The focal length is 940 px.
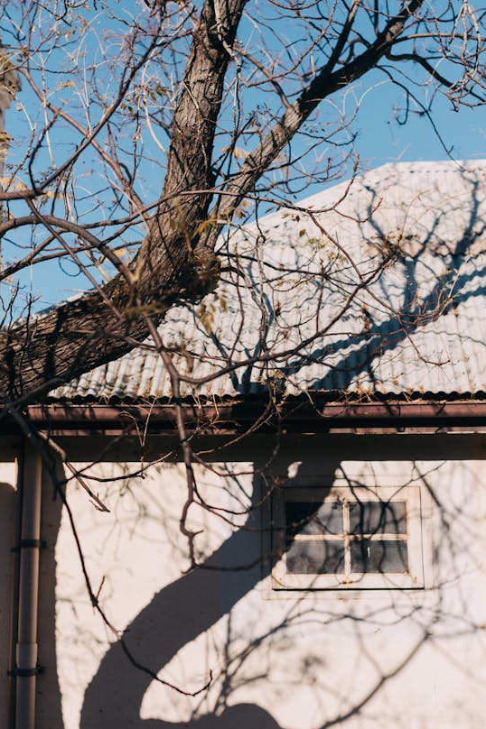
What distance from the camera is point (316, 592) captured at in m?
6.60

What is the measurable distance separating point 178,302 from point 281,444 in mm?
2081

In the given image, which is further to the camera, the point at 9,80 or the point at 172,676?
the point at 9,80

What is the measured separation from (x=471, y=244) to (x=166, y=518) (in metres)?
3.89

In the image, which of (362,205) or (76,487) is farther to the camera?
(362,205)

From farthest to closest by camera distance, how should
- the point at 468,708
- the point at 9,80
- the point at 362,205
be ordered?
the point at 362,205 → the point at 9,80 → the point at 468,708

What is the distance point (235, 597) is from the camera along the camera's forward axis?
660 cm

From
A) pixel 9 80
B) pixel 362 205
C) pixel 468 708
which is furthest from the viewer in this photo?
pixel 362 205

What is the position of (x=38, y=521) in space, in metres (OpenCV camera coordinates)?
(-1.46, 1.13, 6.77)

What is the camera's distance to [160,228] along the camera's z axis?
14.9 feet

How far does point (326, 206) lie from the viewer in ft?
30.5

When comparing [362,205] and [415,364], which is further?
[362,205]

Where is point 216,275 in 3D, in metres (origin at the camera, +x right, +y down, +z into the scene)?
(-0.13, -0.43, 4.54)

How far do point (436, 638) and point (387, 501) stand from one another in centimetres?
99

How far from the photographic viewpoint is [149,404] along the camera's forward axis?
20.6 ft

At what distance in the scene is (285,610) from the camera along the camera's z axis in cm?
656

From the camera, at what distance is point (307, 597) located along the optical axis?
6.59 metres

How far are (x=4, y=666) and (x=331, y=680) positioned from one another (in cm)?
230

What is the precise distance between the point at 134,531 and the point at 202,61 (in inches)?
130

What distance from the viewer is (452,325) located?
23.7ft

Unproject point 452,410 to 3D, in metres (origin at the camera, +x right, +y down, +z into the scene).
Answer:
(1.37, 0.30, 6.15)

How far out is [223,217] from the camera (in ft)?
17.2

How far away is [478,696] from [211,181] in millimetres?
3862
